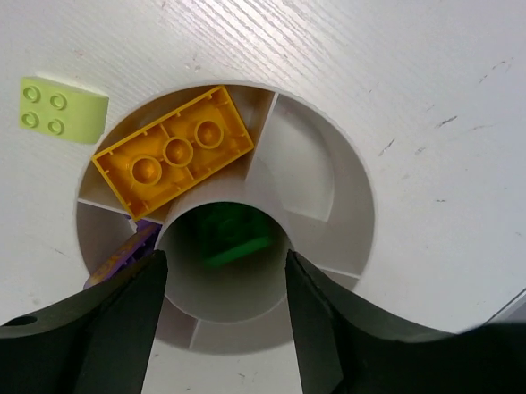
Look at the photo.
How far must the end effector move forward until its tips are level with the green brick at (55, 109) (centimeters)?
10.7 centimeters
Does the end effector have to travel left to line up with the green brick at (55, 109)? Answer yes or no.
yes
